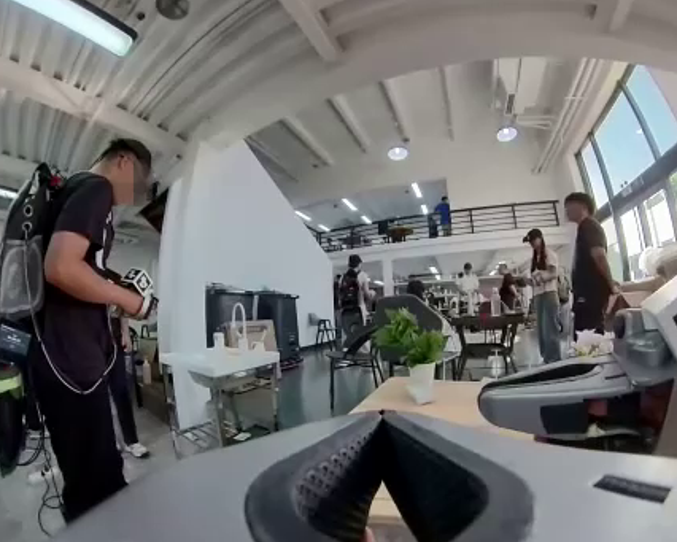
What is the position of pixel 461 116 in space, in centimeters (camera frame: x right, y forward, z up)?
(318.5, 550.1, 431.9)

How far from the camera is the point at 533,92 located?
3.429m

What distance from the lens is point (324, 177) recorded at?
7.921 metres

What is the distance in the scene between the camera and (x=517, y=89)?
3.307m

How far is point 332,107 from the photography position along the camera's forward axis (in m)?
5.908

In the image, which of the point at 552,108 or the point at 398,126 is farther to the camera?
the point at 398,126

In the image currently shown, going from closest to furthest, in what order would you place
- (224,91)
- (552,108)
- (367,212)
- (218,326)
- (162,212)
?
(224,91)
(218,326)
(162,212)
(552,108)
(367,212)

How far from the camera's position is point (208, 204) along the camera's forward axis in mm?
2124

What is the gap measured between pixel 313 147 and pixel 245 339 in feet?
22.820

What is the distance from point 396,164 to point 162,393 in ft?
24.915

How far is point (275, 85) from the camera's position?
1686 millimetres

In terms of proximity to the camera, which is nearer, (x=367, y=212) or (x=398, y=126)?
(x=398, y=126)

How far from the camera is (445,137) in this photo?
251.32 inches

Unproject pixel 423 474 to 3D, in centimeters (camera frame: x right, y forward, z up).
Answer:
(2.8, 6.4, -7.2)

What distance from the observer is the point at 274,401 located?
4.561ft

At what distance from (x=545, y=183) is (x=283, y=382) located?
7.865 metres

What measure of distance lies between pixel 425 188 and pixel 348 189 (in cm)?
239.5

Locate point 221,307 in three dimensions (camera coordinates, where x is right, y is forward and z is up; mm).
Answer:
(-1209, 2388, -357)

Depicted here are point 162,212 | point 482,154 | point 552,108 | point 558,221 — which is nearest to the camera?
point 162,212

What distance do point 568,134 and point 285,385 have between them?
7.541 meters

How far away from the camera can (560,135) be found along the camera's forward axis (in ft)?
12.754

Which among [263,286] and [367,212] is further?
[367,212]

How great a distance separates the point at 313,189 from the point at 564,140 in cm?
741.3
